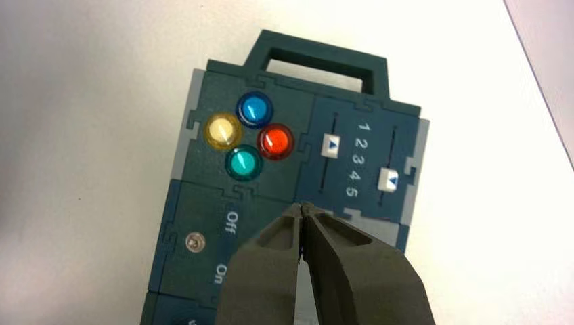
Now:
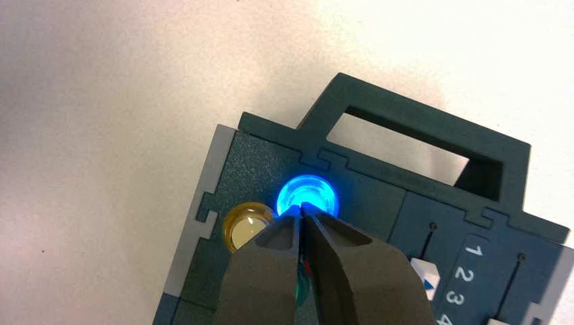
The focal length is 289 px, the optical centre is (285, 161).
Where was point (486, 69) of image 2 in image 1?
[378, 32]
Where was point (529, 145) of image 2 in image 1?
[385, 59]
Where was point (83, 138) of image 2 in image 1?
[103, 113]
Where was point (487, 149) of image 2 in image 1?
[360, 64]
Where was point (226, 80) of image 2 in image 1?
[200, 61]
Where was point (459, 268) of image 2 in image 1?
[357, 139]
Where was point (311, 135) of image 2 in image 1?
[251, 68]
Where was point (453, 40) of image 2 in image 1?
[352, 16]
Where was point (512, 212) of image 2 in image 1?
[383, 100]
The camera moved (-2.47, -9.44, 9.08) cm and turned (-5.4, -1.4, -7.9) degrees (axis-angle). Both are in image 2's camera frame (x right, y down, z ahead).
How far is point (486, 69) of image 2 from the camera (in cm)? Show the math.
Match in image 1: (378, 32)
Lens distortion: small
Without the rotation = (378, 32) rotated by (5.4, 1.4, 7.9) degrees = (410, 12)
Disparity in x = 410 - 486 = -76 px
Pixels from centre = 410 - 285 = 125 px
Depth = (focal length · move right - pixels from centre · move ahead) / disparity = (289 · (-2.47) - 125 · 9.08) / (-76) = (-713.83 - 1135) / (-76) = -1848.83 / (-76) = 24.3 cm
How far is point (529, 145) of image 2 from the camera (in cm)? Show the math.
Match in image 1: (385, 59)
Lens distortion: small
Without the rotation = (385, 59) rotated by (5.4, 1.4, 7.9) degrees = (412, 42)
Disparity in x = 412 - 529 = -117 px
Pixels from centre = 412 - 285 = 127 px
Depth = (focal length · move right - pixels from centre · move ahead) / disparity = (289 · (-2.47) - 127 · 9.08) / (-117) = (-713.83 - 1153.16) / (-117) = -1866.99 / (-117) = 16.0 cm
